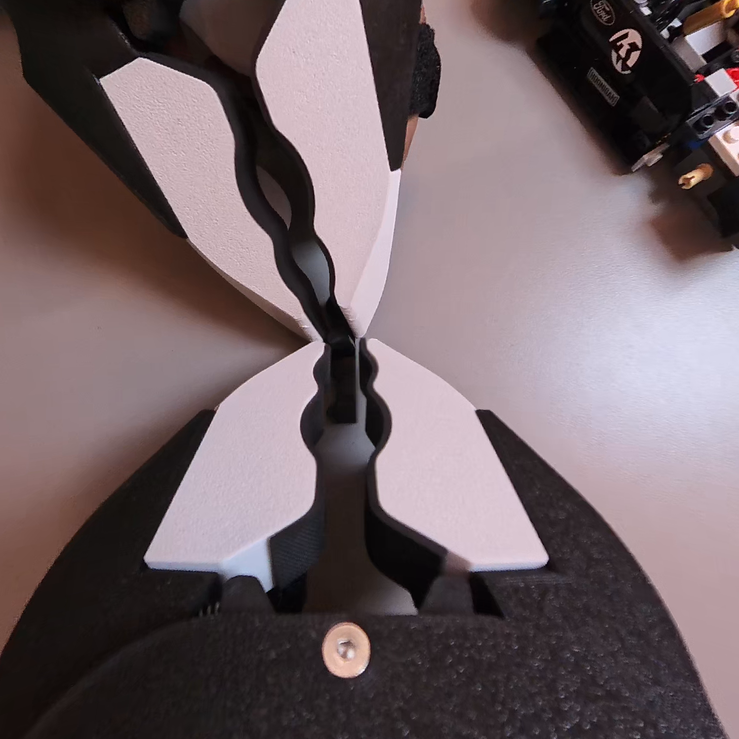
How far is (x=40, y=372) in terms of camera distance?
0.158m

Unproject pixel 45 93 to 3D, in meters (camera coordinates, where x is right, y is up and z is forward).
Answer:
(-0.081, 0.069, 0.094)

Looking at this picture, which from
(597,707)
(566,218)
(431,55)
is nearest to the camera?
(597,707)

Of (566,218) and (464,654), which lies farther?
(566,218)

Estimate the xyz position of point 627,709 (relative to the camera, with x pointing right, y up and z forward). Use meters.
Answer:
(0.029, -0.038, 0.046)

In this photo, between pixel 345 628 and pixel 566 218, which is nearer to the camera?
pixel 345 628

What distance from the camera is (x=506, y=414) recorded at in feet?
0.502

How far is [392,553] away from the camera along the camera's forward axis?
0.072 m

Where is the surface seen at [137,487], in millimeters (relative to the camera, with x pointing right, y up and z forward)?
(-45, -23, 73)

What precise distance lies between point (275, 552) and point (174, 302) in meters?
0.129

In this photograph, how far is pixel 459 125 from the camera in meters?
0.166

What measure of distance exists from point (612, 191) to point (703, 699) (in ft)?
0.538

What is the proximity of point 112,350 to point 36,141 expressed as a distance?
0.104 meters

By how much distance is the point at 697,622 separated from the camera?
0.471 ft

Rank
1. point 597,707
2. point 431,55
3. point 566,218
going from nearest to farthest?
point 597,707, point 431,55, point 566,218

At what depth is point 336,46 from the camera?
0.089 meters

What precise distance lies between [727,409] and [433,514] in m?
0.142

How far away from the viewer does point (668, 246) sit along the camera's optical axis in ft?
0.520

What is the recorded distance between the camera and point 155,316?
0.159m

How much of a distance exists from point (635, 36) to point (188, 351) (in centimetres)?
19.5

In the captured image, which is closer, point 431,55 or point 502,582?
point 502,582

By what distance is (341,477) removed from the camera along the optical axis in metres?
0.151

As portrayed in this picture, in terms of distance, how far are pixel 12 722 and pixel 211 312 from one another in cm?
13.4
